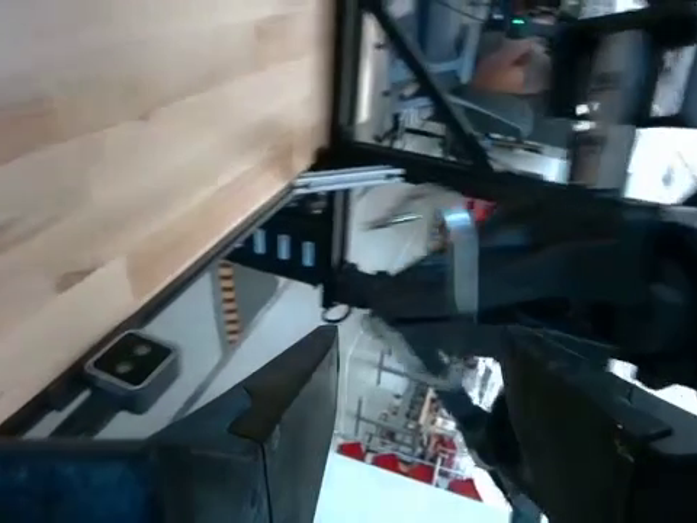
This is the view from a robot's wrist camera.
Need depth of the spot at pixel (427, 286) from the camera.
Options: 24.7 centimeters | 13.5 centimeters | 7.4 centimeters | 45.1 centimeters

13.5 centimeters

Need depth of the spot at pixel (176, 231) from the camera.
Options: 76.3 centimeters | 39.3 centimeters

39.3 centimeters

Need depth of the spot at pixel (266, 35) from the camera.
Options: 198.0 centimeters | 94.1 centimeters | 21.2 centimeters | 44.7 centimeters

44.7 centimeters

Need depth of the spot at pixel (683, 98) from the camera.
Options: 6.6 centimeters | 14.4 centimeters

14.4 centimeters

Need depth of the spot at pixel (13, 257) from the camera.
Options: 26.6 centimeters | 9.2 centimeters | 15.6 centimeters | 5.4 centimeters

26.6 centimeters

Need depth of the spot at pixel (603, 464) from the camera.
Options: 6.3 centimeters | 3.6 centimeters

6.3 centimeters

